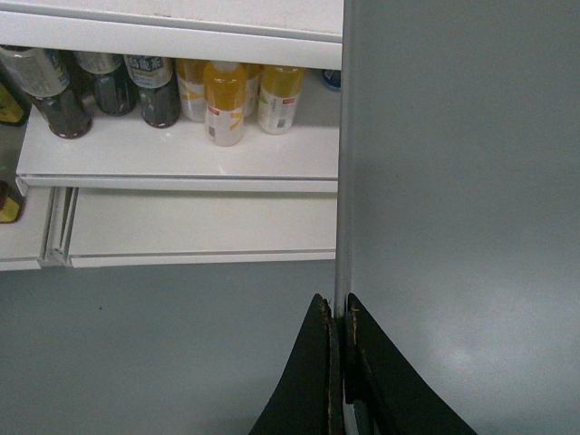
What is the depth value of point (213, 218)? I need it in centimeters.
89.3
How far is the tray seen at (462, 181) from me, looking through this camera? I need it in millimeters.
123
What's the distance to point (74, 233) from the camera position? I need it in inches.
32.5
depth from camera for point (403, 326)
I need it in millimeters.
108
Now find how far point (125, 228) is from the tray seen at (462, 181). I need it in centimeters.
84.3
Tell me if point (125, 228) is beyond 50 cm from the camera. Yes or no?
yes
